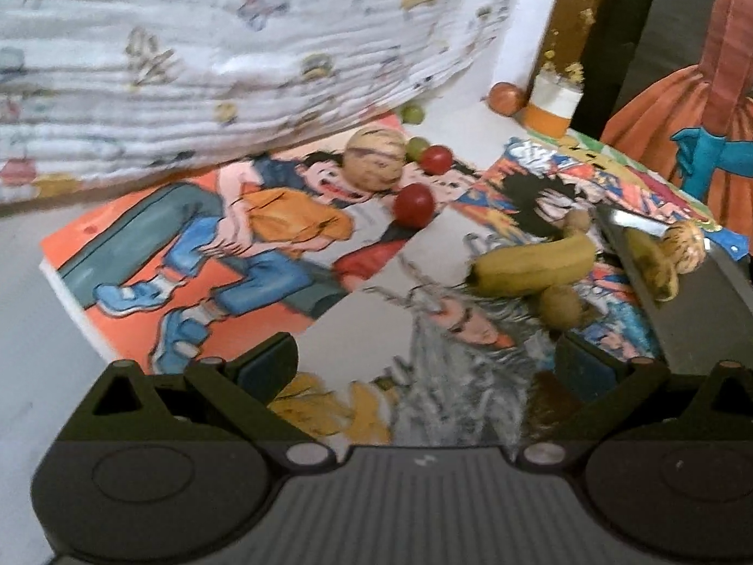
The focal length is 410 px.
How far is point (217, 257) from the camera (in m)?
0.20
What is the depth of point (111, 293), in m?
0.15
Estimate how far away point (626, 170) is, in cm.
62.9
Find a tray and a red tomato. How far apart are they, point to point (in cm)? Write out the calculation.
Tray: pixel (717, 319), depth ≈ 29.9 cm
Red tomato: pixel (414, 201), depth ≈ 27.6 cm
Gap in the image plane ≈ 29.6 cm
Depth gap = 29.9 − 27.6 = 2.3 cm
Straight-line distance = √(gap in the image plane² + depth gap²) = √(29.6² + 2.3²) = 29.7 cm
